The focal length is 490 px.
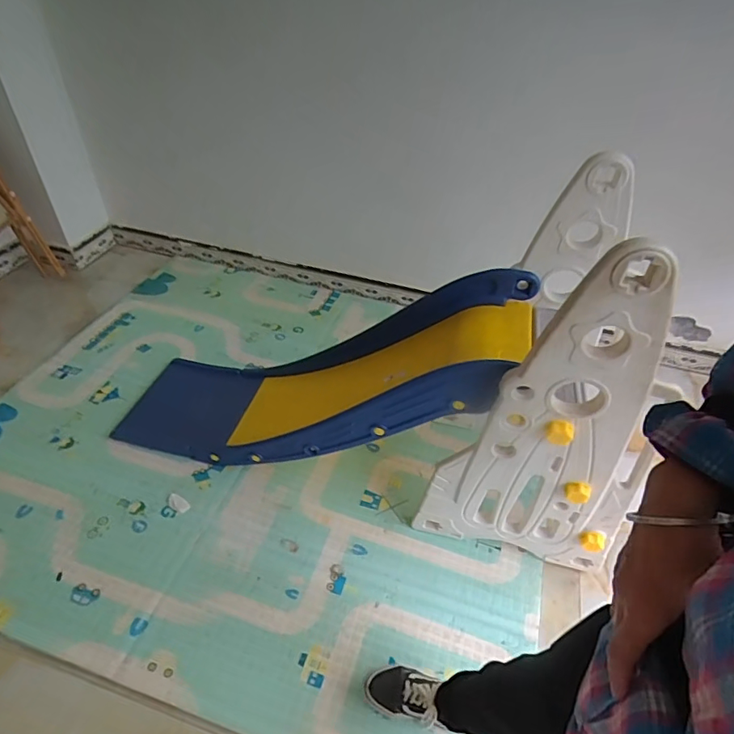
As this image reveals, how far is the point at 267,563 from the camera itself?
123.3 centimetres

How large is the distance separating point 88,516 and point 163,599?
33.8cm

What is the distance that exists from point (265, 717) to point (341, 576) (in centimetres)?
32.4

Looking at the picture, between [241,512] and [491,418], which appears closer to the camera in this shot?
[491,418]

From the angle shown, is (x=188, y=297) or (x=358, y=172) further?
(x=188, y=297)

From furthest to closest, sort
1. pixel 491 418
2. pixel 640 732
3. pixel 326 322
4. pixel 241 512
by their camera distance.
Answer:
pixel 326 322 → pixel 241 512 → pixel 491 418 → pixel 640 732

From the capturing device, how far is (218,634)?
3.634ft

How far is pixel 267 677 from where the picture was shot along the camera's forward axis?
1.051 metres

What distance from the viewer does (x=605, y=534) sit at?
1.153m

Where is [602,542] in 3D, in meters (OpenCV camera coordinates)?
(0.565, 0.421, 1.168)

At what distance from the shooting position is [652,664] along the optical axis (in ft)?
1.108

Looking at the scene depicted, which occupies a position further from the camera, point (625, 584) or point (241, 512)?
point (241, 512)

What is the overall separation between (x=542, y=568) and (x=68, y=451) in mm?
1391

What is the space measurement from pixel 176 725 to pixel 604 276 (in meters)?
1.164

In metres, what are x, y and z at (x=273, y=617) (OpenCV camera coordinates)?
(-0.216, 0.581, 1.129)

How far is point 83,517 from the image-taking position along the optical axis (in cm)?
129.5

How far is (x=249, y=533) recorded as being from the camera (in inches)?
50.43

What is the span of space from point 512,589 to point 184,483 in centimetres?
92.6

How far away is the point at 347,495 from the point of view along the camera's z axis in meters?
1.383

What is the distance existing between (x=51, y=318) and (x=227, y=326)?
80.1cm

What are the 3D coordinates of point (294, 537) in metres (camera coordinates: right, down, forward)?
(-0.190, 0.450, 1.283)

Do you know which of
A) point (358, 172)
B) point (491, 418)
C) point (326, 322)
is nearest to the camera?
point (491, 418)

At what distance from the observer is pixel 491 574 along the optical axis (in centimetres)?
123.9
